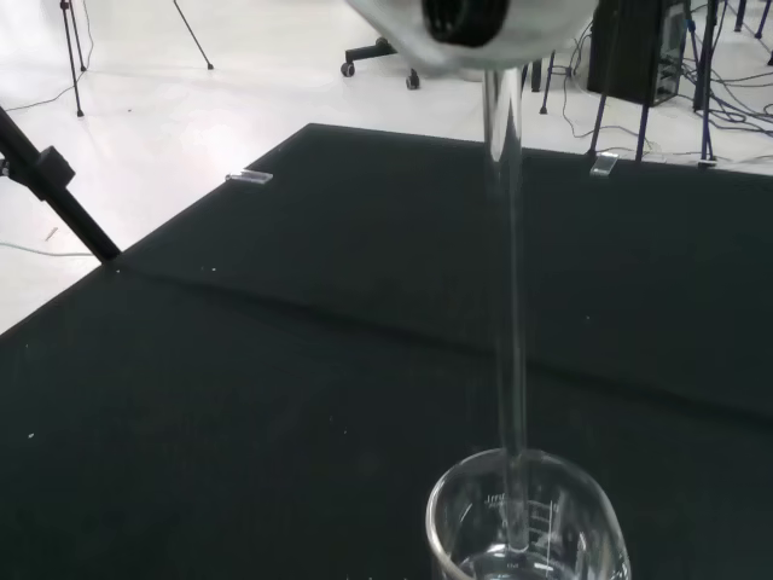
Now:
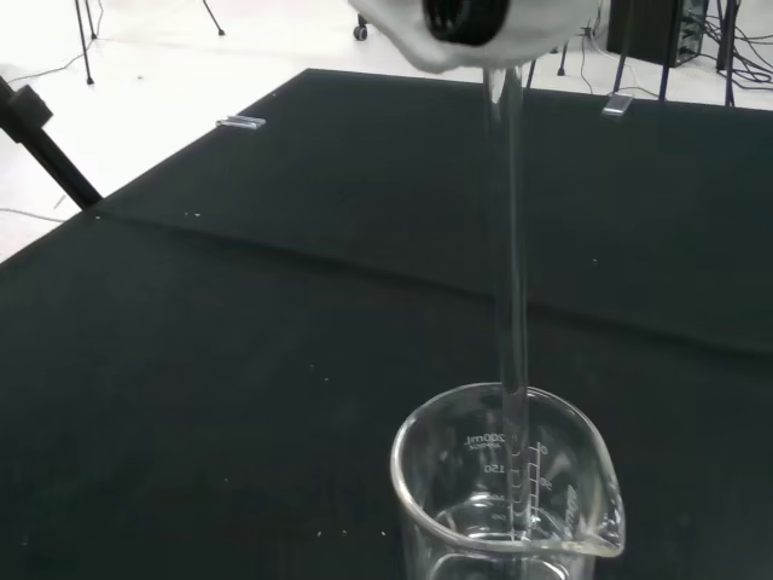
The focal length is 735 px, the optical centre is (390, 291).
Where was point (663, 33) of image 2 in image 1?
[643, 72]
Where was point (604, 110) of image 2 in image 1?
[591, 171]
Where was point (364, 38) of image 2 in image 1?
[351, 74]
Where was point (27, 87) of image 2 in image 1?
[51, 148]
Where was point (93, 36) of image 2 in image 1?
[83, 68]
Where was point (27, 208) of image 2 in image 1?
[19, 241]
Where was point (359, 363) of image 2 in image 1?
[374, 416]
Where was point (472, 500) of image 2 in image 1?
[491, 551]
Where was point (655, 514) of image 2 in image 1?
[650, 560]
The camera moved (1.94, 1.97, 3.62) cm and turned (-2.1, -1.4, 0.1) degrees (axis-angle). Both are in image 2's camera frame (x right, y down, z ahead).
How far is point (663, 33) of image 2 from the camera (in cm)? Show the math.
Match in image 1: (643, 72)
Lens distortion: small
With the camera's turn undone = (643, 72) rotated by (2.1, 1.4, -0.1) degrees = (666, 40)
Parallax in y = 40 - 33 = 7 px, too small to triangulate
Depth by eye ≈ 256.4 cm
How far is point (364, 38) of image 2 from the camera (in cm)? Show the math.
Match in image 1: (351, 74)
Lens distortion: small
With the camera's turn undone = (351, 74) rotated by (2.1, 1.4, -0.1) degrees = (368, 45)
Parallax in y = 45 - 38 = 7 px, too small to triangulate
Depth by eye ≈ 318.3 cm
